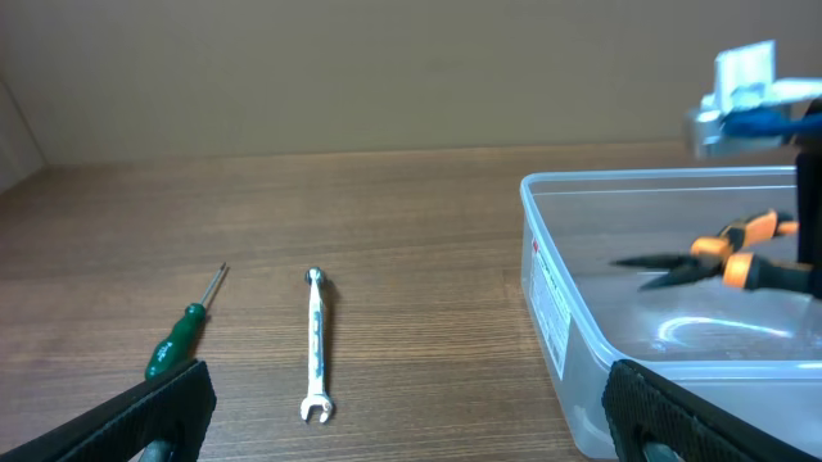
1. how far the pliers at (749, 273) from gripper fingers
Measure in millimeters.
245
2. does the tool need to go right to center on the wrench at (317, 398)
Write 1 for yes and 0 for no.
0
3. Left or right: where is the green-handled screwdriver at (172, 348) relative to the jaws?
left
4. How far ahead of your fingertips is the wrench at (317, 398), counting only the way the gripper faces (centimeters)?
12.4
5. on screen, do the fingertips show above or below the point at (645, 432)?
above
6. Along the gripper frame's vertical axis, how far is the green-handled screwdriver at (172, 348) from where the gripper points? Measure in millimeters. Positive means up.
-134
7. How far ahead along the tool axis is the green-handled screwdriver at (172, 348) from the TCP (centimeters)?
15.9
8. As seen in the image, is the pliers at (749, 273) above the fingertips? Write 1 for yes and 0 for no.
1
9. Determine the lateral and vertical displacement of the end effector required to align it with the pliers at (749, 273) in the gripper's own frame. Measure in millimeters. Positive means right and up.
[197, -56]
